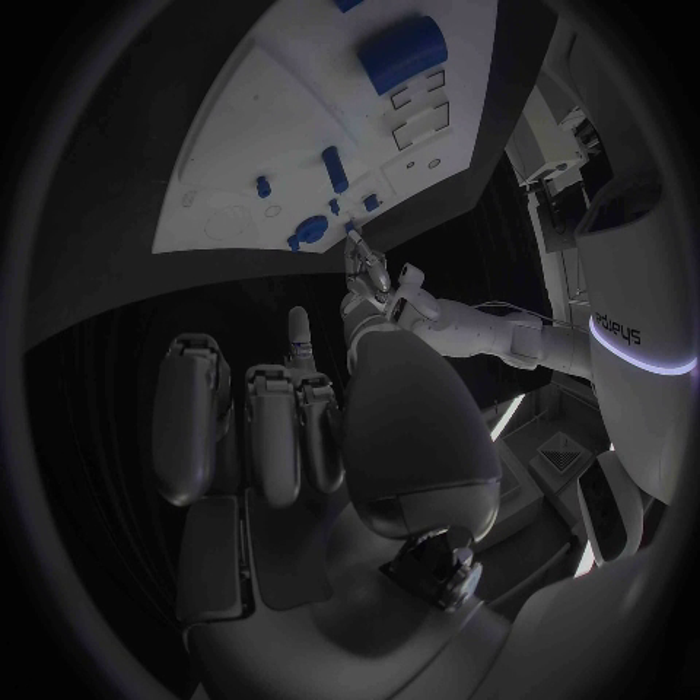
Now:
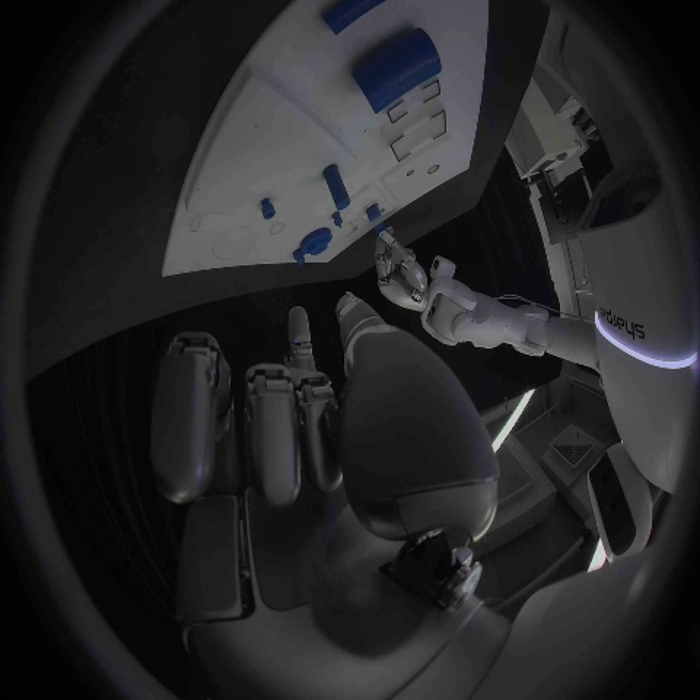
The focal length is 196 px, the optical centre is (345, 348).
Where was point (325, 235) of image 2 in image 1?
[322, 223]
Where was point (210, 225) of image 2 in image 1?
[204, 201]
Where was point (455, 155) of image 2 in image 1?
[457, 151]
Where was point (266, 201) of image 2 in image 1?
[261, 179]
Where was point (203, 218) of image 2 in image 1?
[197, 192]
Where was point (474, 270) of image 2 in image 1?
[468, 273]
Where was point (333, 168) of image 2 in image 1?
[332, 151]
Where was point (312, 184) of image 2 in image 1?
[311, 166]
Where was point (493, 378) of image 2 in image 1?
[484, 381]
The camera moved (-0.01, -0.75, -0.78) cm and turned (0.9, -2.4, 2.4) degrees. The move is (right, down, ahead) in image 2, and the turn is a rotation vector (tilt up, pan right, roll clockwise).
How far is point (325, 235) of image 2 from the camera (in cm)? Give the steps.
In image 1: (322, 223)
Lens distortion: too large to triangulate
Depth ≈ 33.0 cm
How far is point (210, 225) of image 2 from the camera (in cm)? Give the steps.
In image 1: (204, 201)
Lens distortion: too large to triangulate
Depth ≈ 16.8 cm
